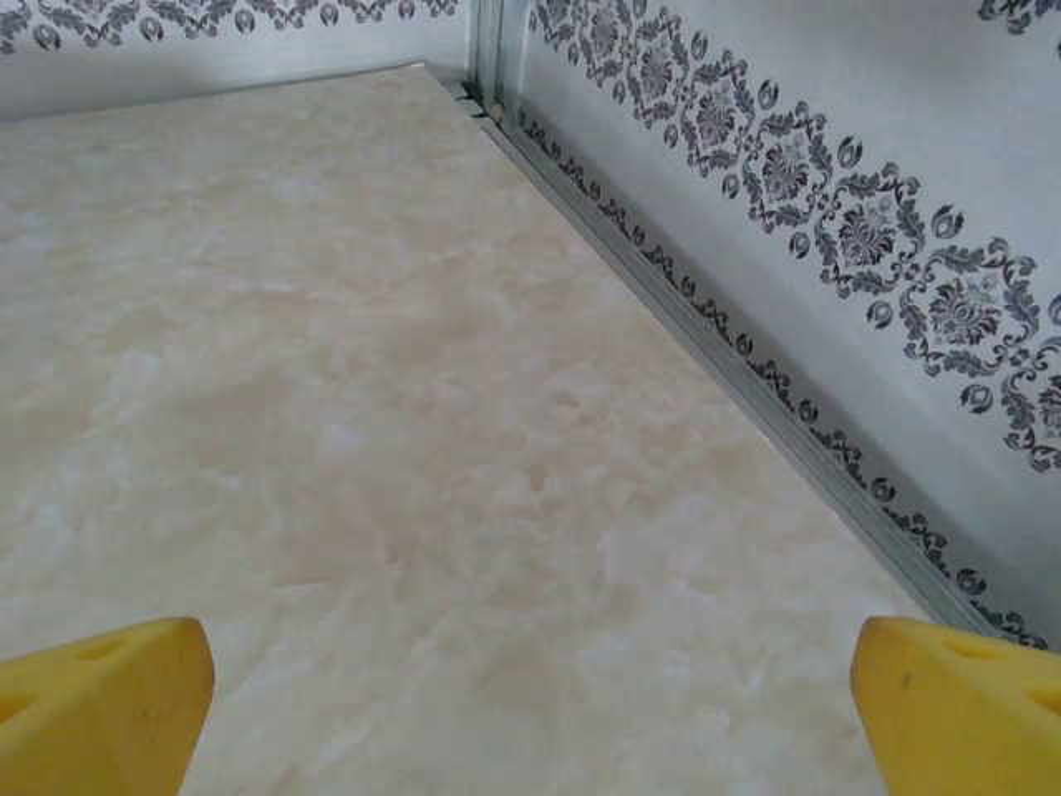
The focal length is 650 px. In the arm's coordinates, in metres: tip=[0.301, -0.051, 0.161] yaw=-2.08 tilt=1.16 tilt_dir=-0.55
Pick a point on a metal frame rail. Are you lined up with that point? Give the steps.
Metal frame rail: pixel (703, 344)
Spot straight below the gripper: below the image
Gap right in the image ≈ 0.126 m
Gap up in the image ≈ 0.258 m
Image right, in the arm's axes = (cos(yaw), sin(yaw)) = (cos(-2.08), sin(-2.08)) = (-0.487, -0.873)
Image up, in the arm's axes = (-sin(yaw), cos(yaw)) = (0.873, -0.487)
Move = gap right × image right + gap up × image up = 0.126 × (-0.487, -0.873) + 0.258 × (0.873, -0.487) = (0.164, -0.236) m
Target = tip + move = (0.301, -0.051) + (0.164, -0.236) = (0.465, -0.287) m
Distance to move = √(0.164² + (-0.236)²) = 0.287 m
Lined up (within 0.02 m)? 0.287 ≥ 0.02, so no
